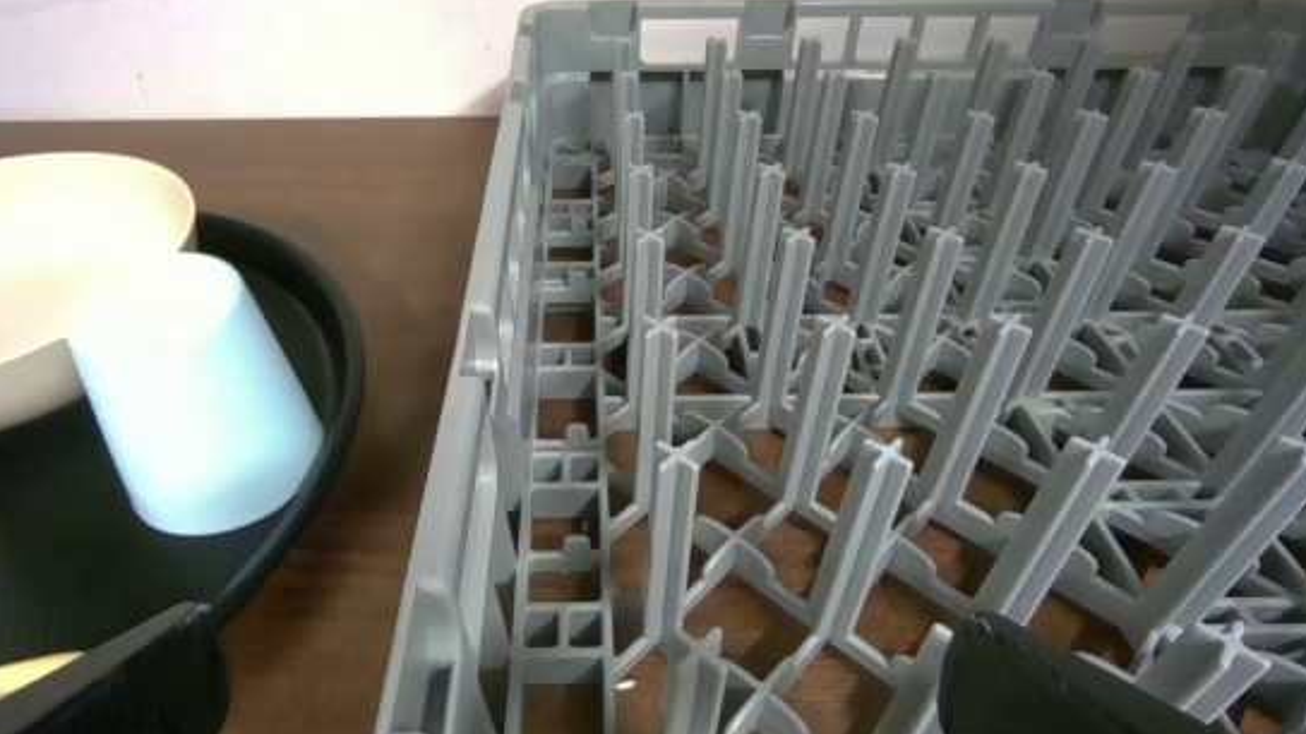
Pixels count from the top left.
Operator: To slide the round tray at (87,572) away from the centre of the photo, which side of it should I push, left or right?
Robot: right
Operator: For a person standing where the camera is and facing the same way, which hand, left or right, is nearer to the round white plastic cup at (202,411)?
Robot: left
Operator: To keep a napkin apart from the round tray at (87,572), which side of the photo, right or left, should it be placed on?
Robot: right
